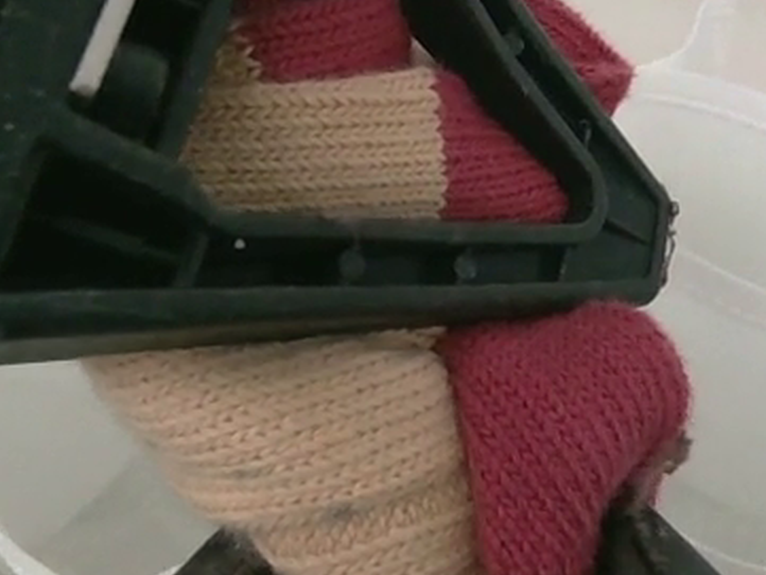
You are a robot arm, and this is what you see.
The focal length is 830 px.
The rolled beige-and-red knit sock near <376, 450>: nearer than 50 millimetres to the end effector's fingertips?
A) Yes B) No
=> A
